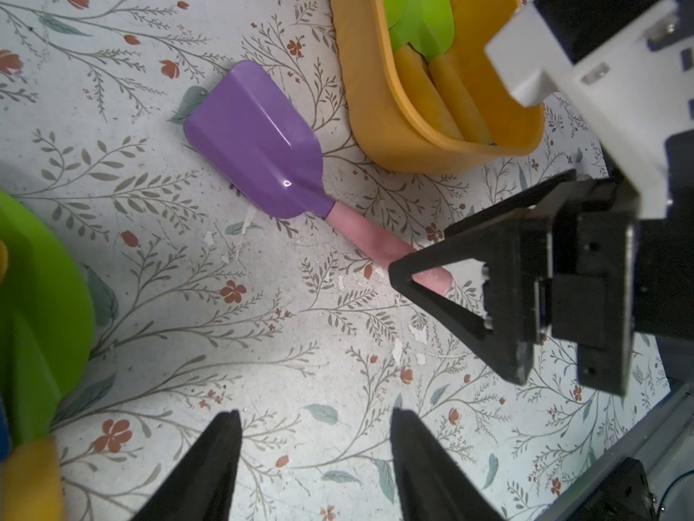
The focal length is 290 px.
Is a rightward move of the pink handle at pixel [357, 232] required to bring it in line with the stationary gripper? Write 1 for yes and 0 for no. 0
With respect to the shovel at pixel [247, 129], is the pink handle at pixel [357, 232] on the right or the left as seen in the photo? right
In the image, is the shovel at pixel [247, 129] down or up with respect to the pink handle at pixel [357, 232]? up
